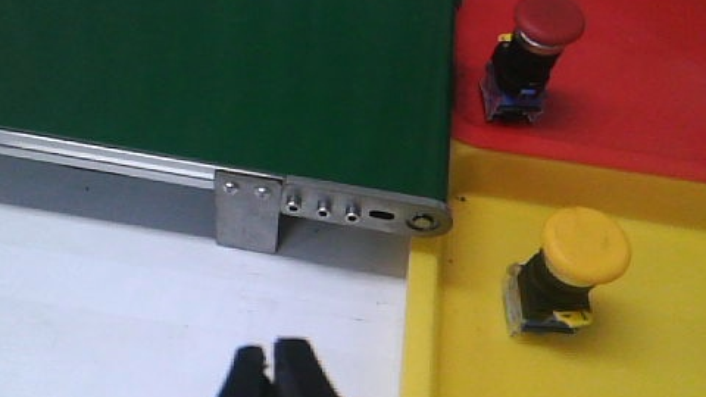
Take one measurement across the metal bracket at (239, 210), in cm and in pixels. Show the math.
True size: about 3.2 cm
Edge pixels: (216, 208), (278, 214)
Size in the image = sqrt((278 - 216)^2 + (214 - 208)^2) = 62 px
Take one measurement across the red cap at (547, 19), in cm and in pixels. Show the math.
True size: about 3.6 cm
Edge pixels: (515, 19), (584, 19)
Size in the image = 584 - 515 = 69 px
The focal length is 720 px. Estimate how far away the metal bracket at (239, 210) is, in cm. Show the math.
Distance = focal length * true size / size in the image = 720 * 3.2 / 62 = 37.2 cm
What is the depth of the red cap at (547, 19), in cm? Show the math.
Distance = focal length * true size / size in the image = 720 * 3.6 / 69 = 37.6 cm
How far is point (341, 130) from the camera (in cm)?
35.7
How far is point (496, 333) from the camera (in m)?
0.38
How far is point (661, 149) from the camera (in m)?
0.44
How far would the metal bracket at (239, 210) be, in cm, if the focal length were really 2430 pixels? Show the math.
Distance = focal length * true size / size in the image = 2430 * 3.2 / 62 = 125.4 cm
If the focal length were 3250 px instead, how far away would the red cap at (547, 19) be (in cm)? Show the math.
Distance = focal length * true size / size in the image = 3250 * 3.6 / 69 = 169.6 cm
